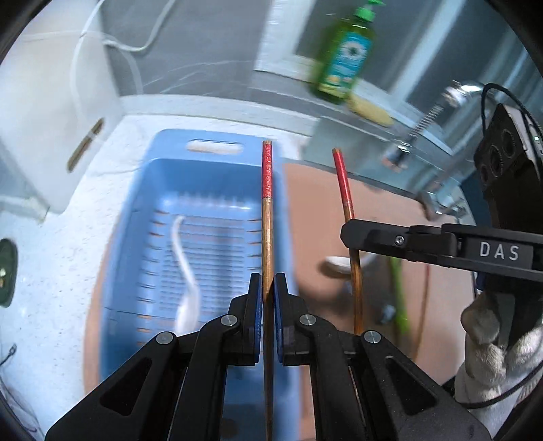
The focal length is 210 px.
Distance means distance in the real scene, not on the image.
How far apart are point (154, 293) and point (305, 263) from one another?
0.20 m

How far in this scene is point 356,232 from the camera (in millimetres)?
122

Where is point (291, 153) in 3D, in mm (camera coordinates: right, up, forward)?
(47, 146, 403)

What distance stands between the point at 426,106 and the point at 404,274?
59.8cm

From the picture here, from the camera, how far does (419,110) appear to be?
19.03 inches

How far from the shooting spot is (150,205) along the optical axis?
9.65 inches

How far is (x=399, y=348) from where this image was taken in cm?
22.2

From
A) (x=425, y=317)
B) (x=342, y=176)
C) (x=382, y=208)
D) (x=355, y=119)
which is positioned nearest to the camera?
(x=342, y=176)

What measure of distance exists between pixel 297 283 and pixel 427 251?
18.8 centimetres

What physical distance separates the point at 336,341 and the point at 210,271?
21.0 cm

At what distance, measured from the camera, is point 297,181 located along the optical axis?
1.097ft

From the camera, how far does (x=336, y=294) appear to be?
251 mm

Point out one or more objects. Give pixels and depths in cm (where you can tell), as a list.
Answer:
- blue tray [217, 163]: 24.5 cm
- speckled counter [61, 271]
- green soap bottle [345, 57]: 29.0 cm
- white spoon [185, 267]: 23.9 cm

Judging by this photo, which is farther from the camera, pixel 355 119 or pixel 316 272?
pixel 355 119

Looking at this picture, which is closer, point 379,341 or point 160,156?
point 379,341

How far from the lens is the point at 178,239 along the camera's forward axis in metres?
0.26

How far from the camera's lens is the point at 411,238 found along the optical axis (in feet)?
0.30

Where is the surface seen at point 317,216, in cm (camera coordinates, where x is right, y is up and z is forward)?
(7.4, 1.4, 30.6)
